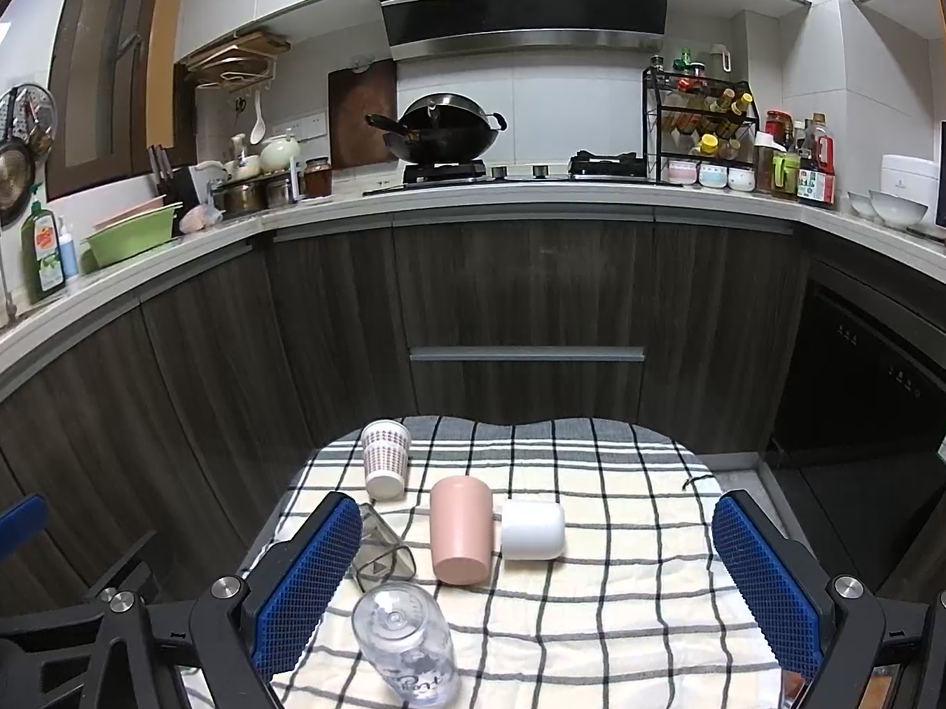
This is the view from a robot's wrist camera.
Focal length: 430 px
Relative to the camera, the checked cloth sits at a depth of 34.3cm.
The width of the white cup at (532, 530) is 6.6cm.
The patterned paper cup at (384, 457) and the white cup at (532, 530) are 22.3cm apart.
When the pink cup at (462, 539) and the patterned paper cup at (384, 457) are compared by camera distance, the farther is the patterned paper cup.
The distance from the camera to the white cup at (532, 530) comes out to 41.8cm.
